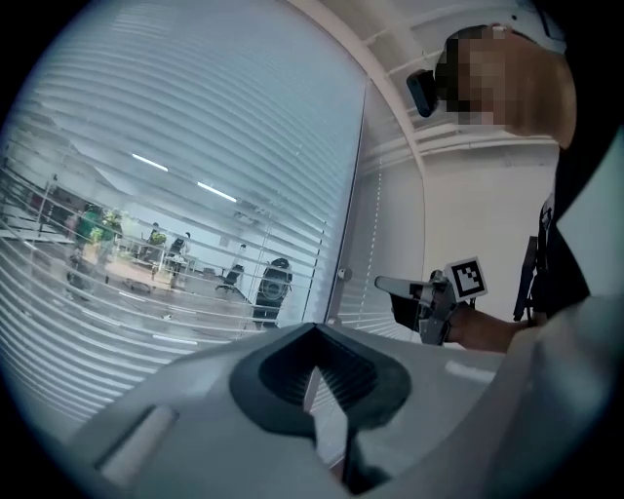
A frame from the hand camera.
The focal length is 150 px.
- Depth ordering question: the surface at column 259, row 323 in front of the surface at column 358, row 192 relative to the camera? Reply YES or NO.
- YES
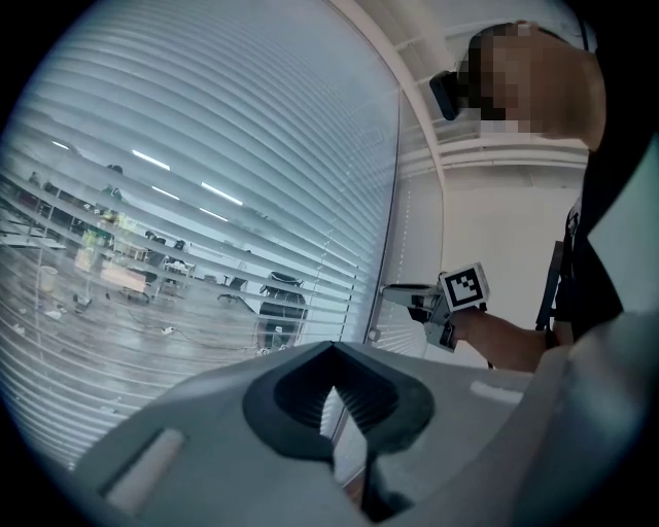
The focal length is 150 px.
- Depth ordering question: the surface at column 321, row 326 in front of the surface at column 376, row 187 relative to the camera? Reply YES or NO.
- YES
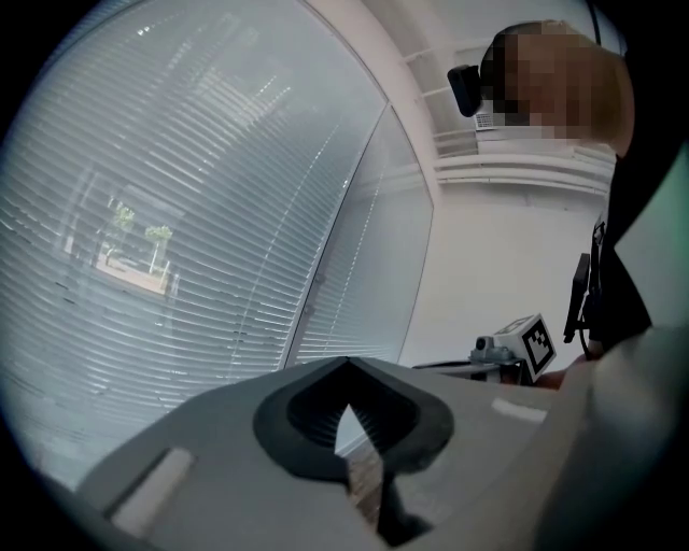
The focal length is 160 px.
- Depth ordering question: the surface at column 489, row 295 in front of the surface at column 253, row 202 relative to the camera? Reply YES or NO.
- NO
